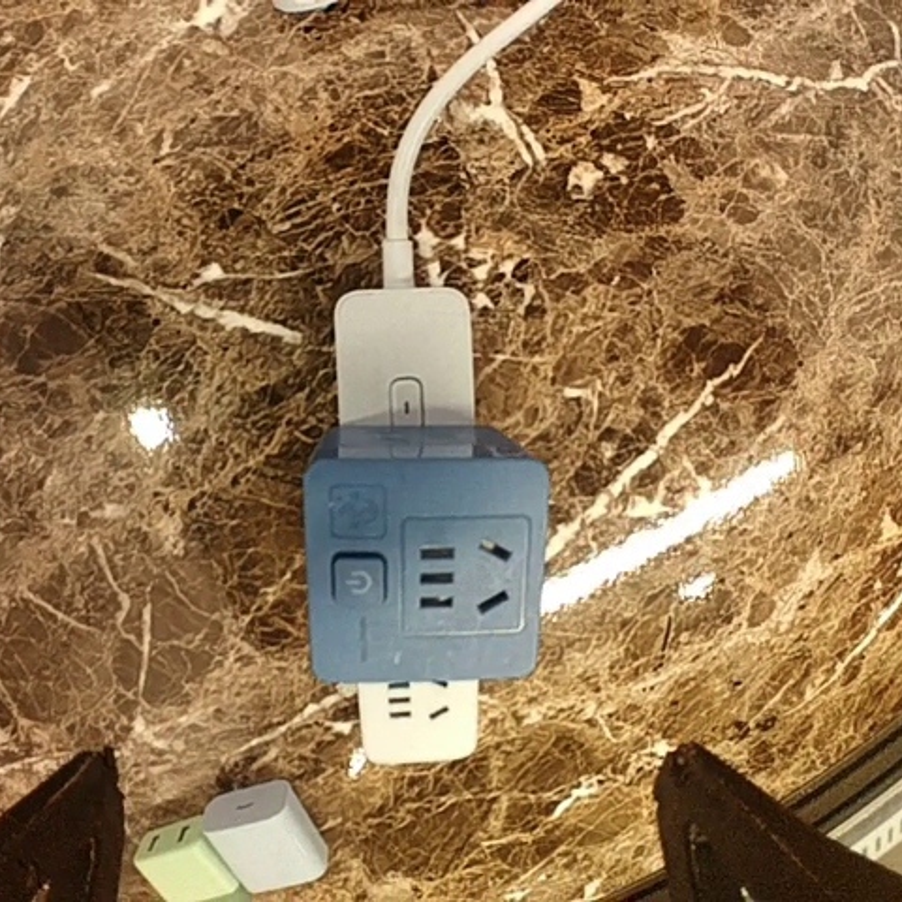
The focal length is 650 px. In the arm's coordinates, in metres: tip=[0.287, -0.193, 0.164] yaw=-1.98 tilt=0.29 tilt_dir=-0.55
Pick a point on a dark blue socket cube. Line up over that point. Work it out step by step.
Dark blue socket cube: pixel (425, 515)
Spot straight below the gripper: (384, 637)
Gap right in the picture ≈ 0.011 m
Gap up in the picture ≈ 0.031 m
Picture right, in the arm's axes = (cos(yaw), sin(yaw)) = (cos(-1.98), sin(-1.98)) = (-0.398, -0.917)
Picture up, in the arm's axes = (-sin(yaw), cos(yaw)) = (0.917, -0.398)
Move = gap right × picture right + gap up × picture up = 0.011 × (-0.398, -0.917) + 0.031 × (0.917, -0.398) = (0.024, -0.022) m
New position = tip + move = (0.287, -0.193) + (0.024, -0.022) = (0.311, -0.215) m
Distance to move = √(0.024² + (-0.022)²) = 0.033 m
Lined up to begin with (within 0.02 m)? 0.033 ≥ 0.02, so no
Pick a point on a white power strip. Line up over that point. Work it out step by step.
White power strip: pixel (404, 339)
Spot straight below the gripper: (384, 637)
Gap right in the picture ≈ 0.011 m
Gap up in the picture ≈ 0.076 m
Picture right, in the arm's axes = (cos(yaw), sin(yaw)) = (cos(-1.98), sin(-1.98)) = (-0.398, -0.917)
Picture up, in the arm's axes = (-sin(yaw), cos(yaw)) = (0.917, -0.398)
Move = gap right × picture right + gap up × picture up = 0.011 × (-0.398, -0.917) + 0.076 × (0.917, -0.398) = (0.065, -0.040) m
New position = tip + move = (0.287, -0.193) + (0.065, -0.040) = (0.352, -0.233) m
Distance to move = √(0.065² + (-0.040)²) = 0.076 m
Lined up to begin with (within 0.02 m)? 0.076 ≥ 0.02, so no
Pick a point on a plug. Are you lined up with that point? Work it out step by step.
Plug: pixel (179, 859)
Spot straight below the gripper: (384, 637)
Gap right in the picture ≈ -0.091 m
Gap up in the picture ≈ -0.142 m
Picture right, in the arm's axes = (cos(yaw), sin(yaw)) = (cos(-1.98), sin(-1.98)) = (-0.398, -0.917)
Picture up, in the arm's axes = (-sin(yaw), cos(yaw)) = (0.917, -0.398)
Move = gap right × picture right + gap up × picture up = -0.091 × (-0.398, -0.917) + (-0.142) × (0.917, -0.398) = (-0.094, 0.140) m
New position = tip + move = (0.287, -0.193) + (-0.094, 0.140) = (0.193, -0.053) m
Distance to move = √((-0.094)² + 0.140²) = 0.169 m
Lined up (within 0.02 m)? 0.169 ≥ 0.02, so no
